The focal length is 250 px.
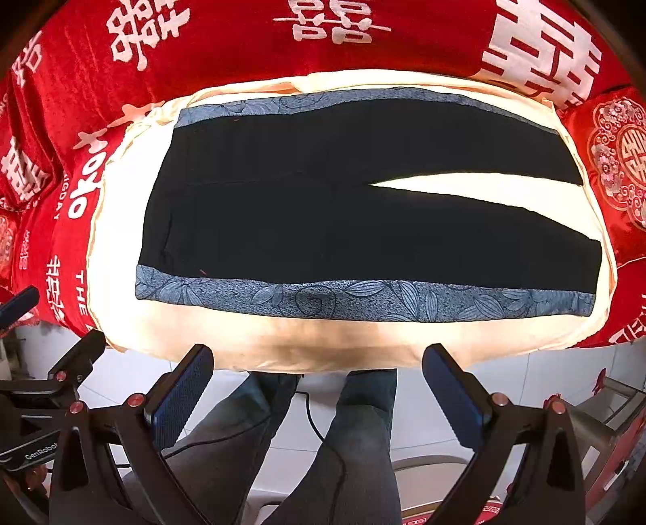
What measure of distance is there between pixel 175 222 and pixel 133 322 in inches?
7.92

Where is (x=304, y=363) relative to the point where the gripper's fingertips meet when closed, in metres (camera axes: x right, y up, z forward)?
(-0.016, -0.095, 0.220)

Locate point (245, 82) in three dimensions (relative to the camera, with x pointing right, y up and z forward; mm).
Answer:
(-143, 394, 379)

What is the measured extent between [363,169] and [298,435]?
1.050m

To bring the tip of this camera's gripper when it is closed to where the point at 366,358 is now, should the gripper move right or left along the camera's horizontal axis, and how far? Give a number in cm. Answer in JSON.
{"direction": "right", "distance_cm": 7.4}

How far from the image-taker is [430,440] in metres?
0.858

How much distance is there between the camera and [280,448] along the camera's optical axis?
0.922 meters

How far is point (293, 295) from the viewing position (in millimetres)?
318

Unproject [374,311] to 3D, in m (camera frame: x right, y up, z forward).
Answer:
(0.078, -0.049, 0.314)

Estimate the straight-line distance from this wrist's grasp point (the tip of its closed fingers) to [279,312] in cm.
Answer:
20.4

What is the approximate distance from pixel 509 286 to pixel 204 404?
1199mm

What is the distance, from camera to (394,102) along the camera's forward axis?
331mm

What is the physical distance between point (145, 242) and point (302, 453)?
1.066m

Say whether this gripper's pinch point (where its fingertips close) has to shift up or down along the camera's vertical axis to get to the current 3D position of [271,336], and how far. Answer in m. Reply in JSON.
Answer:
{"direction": "down", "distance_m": 0.052}

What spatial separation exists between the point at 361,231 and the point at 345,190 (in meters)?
0.064

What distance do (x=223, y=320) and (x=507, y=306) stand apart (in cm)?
42.4

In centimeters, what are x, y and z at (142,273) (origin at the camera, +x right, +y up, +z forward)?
(-27.7, 0.1, 32.8)

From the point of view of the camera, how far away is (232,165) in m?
0.350

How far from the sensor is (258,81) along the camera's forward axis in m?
0.371

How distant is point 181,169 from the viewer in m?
0.356

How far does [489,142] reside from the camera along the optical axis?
302 millimetres

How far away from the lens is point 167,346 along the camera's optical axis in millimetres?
357
